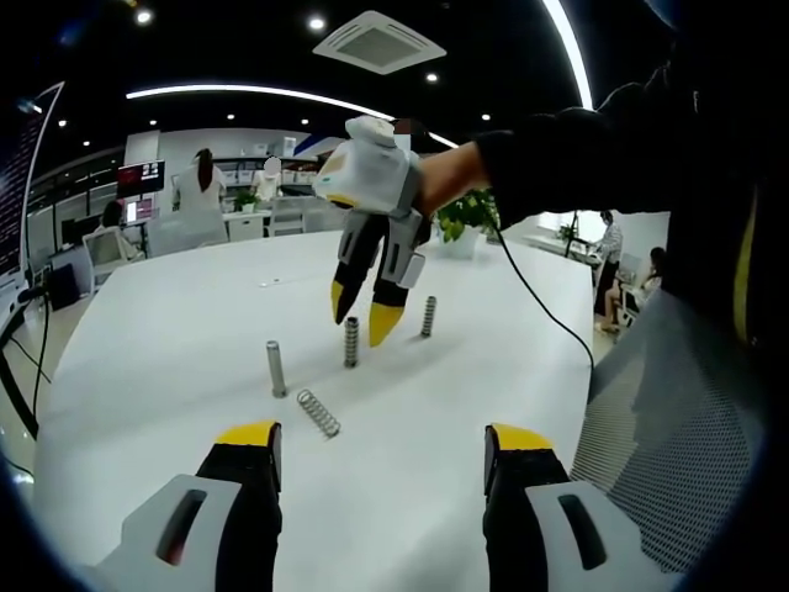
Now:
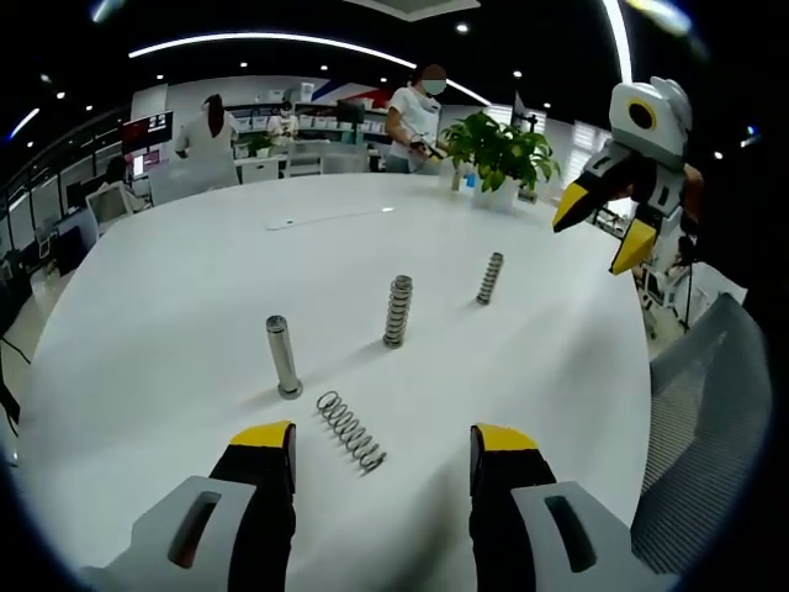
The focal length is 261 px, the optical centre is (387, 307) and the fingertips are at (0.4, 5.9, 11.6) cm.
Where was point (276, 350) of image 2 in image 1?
[272, 363]
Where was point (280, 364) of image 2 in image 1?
[274, 374]
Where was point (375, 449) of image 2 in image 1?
[335, 424]
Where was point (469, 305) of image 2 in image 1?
[415, 337]
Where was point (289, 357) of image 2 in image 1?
[280, 369]
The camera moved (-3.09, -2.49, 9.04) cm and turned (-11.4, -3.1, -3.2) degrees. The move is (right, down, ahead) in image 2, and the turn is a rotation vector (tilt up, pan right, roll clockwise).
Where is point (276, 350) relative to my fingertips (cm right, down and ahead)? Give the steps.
Match in image 1: (272, 363)
Lens distortion: small
With the camera's turn undone = (272, 363) rotated by (11.4, 3.1, 3.2) degrees = (289, 304)
Disparity in y = 304 - 350 = -46 px
Pixels from centre = 304 - 307 = -3 px
Depth = (focal length * move down - pixels from centre * move ahead) / disparity = (261 * (-2.49) - (-3) * 9.04) / (-46) = (-649.89 - (-27.12)) / (-46) = -622.77 / (-46) = 13.5 cm
Right of the camera: about -6.2 cm
Down from the camera: about 2.4 cm
Offset = (right, down, depth) - fingertips = (-6.2, 2.4, 13.5) - (0.4, 5.9, 11.6) = (-6.6, -3.5, 1.9) cm
Would the fingertips close on that exact spot? no
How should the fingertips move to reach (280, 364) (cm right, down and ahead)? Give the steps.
Match in image 1: (274, 374)
Lens distortion: small
With the camera's turn undone = (274, 374) rotated by (11.4, 3.1, 3.2) degrees = (291, 314)
Disparity in y = 314 - 364 = -50 px
Pixels from centre = 314 - 307 = 7 px
Depth = (focal length * move down - pixels from centre * move ahead) / disparity = (261 * (-2.49) - 7 * 9.04) / (-50) = (-649.89 - 63.28) / (-50) = -713.17 / (-50) = 14.3 cm
Right of the camera: about -6.4 cm
Down from the camera: about 3.4 cm
Offset = (right, down, depth) - fingertips = (-6.4, 3.4, 14.3) - (0.4, 5.9, 11.6) = (-6.8, -2.5, 2.7) cm
Would the fingertips close on that exact spot? no
